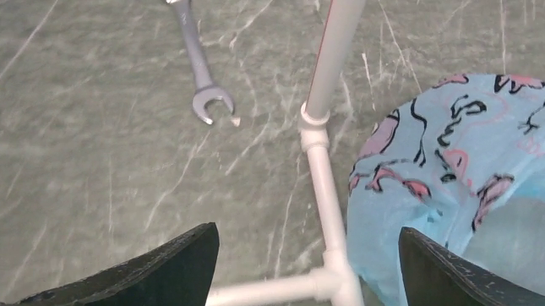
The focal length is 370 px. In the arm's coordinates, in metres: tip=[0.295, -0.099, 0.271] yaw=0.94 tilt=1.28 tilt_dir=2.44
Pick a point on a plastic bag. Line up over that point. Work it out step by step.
Plastic bag: at (521, 166)
Going straight down, the gripper lands at: (265, 294)
Gap right in the image: about 0.155 m
Gap up in the image: about 0.069 m
Image right, in the arm's axes = (cos(yaw), sin(yaw)) = (cos(0.94), sin(0.94)) = (0.590, 0.808)
Image up, in the arm's axes = (-sin(yaw), cos(yaw)) = (-0.808, 0.590)
Move = gap right * image right + gap up * image up = 0.155 * (0.590, 0.808) + 0.069 * (-0.808, 0.590) = (0.036, 0.166) m
New position = tip + move = (0.295, -0.099) + (0.036, 0.166) = (0.331, 0.067) m
Length of the move = sqrt(0.036^2 + 0.166^2) = 0.170 m
Lined up to begin with (within 0.02 m)? 0.170 >= 0.02, so no
